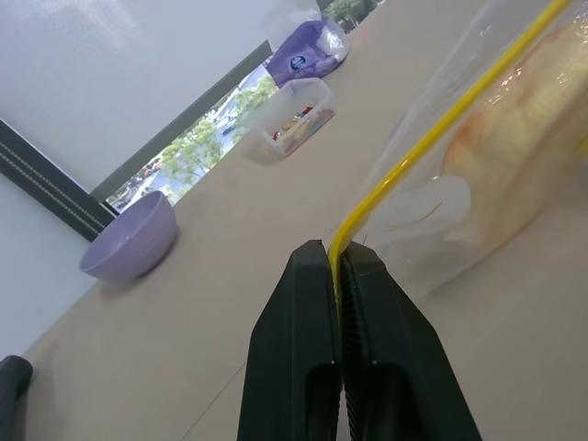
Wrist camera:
Find the depth of the surface at (x=142, y=78).
A: 49.5 centimetres
B: 70.4 centimetres
B: 70.4 centimetres
Between the surface at (x=332, y=40) and the surface at (x=92, y=174), which is further from where the shot was taken?
A: the surface at (x=332, y=40)
B: the surface at (x=92, y=174)
B: the surface at (x=92, y=174)
Let me know whether the surface at (x=520, y=311) is farther from the camera than 20 centimetres.
A: Yes
B: No
B: No
How far from the surface at (x=142, y=78) is the surface at (x=520, y=311)?
A: 75.0 centimetres
B: 40.5 centimetres
A: 75.0 centimetres
Which of these two is further from the camera: the surface at (x=391, y=317), the surface at (x=267, y=126)?
A: the surface at (x=391, y=317)
B: the surface at (x=267, y=126)
B: the surface at (x=267, y=126)
If I'm looking through this camera, how far away is the surface at (x=163, y=205)?
A: 41.4 centimetres
B: 88.4 centimetres
C: 188.9 centimetres
A: 41.4 centimetres
